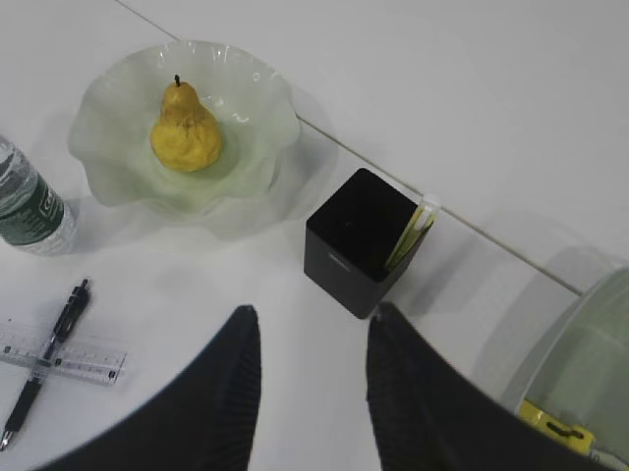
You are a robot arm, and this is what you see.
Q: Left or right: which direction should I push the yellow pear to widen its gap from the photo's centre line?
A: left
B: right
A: A
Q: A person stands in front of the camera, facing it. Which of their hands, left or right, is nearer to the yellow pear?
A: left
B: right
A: B
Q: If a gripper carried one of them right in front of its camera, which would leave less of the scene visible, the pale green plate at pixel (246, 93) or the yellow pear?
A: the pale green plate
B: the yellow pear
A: A
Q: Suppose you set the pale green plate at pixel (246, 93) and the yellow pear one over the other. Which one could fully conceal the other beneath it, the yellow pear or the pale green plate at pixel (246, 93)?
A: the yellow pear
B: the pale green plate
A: B
